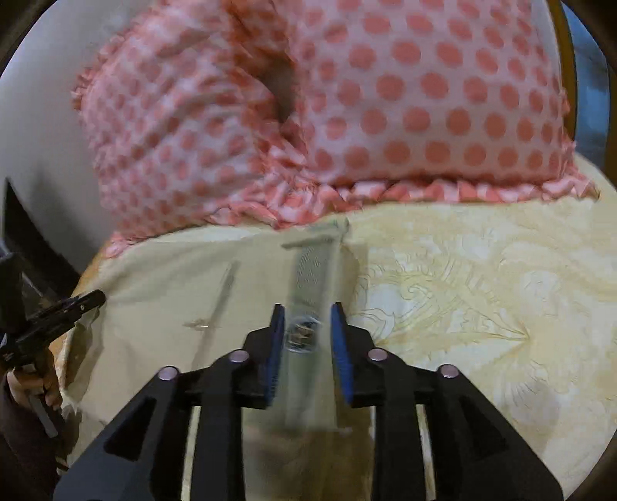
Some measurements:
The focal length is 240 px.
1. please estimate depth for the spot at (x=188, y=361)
0.161 m.
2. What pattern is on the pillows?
Polka dots
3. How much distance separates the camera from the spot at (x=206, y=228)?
0.330 m.
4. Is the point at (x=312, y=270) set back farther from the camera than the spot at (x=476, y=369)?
Yes.
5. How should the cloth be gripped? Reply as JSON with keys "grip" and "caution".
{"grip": "pinch a free edge or fold between the jaws", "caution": "avoid catching the bedspread underneath"}
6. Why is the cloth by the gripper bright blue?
It isn't blue; it's cream or beige with a grey stripe.
